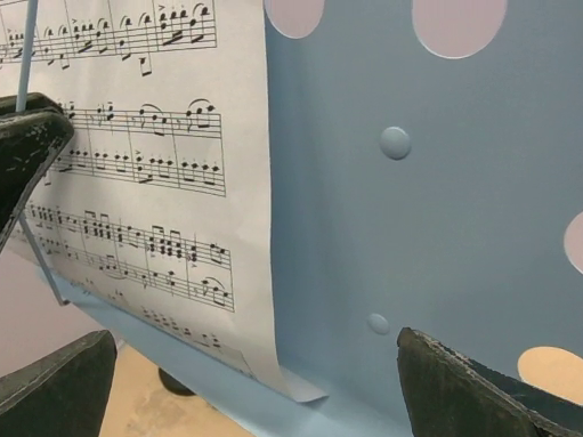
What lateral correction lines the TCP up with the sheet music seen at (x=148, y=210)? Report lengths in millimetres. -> 37 mm to the left, roughly.
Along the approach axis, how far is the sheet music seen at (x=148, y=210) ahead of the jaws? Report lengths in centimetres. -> 6.1 cm from the fingertips.
